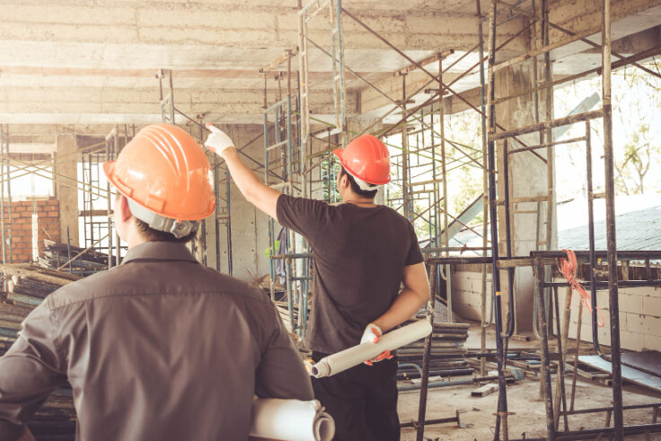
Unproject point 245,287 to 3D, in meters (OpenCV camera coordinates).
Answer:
(-0.22, 0.18, 1.69)

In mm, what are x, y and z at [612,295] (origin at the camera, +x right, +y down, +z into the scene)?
(1616, 432, 3778)

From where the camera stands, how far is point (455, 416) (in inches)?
245

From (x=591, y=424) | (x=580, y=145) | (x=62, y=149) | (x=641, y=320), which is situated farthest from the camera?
(x=580, y=145)

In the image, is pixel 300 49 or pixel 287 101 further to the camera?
pixel 287 101

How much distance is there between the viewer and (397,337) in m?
3.10

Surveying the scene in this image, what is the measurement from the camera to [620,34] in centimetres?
956

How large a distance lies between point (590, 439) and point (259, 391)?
4508 millimetres

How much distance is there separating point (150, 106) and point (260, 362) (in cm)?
1181

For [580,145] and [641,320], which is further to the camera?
[580,145]

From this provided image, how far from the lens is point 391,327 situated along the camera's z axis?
338cm

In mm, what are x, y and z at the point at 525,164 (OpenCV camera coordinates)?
(3025, -864, 10175)

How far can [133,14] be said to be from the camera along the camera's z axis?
8.25 metres

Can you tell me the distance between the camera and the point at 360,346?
114 inches

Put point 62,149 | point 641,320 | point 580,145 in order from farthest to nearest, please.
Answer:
point 580,145 → point 62,149 → point 641,320

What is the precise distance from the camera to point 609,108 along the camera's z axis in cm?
374

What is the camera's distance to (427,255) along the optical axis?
465 inches

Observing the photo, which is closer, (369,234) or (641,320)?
(369,234)

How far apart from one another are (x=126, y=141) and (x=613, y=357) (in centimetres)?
1164

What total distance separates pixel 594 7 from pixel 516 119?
1848 millimetres

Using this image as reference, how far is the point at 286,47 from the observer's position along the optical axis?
8835 mm

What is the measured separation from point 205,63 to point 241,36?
121 centimetres

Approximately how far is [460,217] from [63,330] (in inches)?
573
